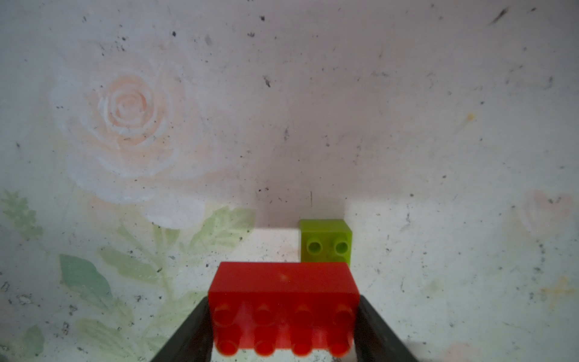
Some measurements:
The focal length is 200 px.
**What's the camera depth reading for the red lego brick at (x=276, y=304)? Answer in a sentence.**
It's about 8 cm away.

